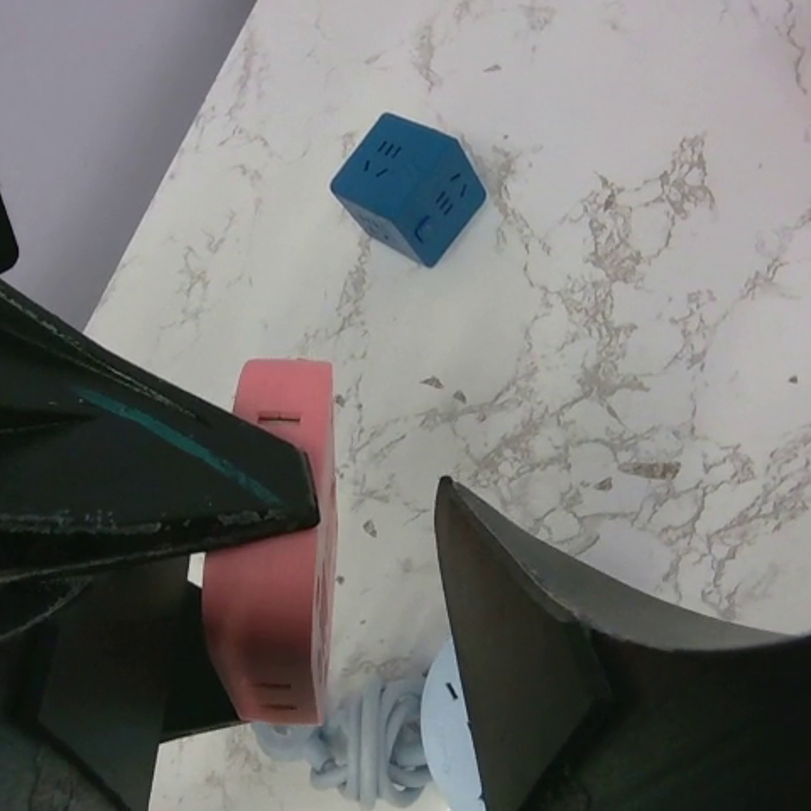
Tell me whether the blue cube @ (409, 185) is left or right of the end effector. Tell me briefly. right
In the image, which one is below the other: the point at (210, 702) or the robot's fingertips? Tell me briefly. The point at (210, 702) appears below the robot's fingertips in the image.
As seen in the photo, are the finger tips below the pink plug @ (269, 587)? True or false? False.
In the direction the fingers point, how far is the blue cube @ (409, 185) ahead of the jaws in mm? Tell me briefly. Still 255 millimeters.
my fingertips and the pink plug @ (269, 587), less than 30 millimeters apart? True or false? false
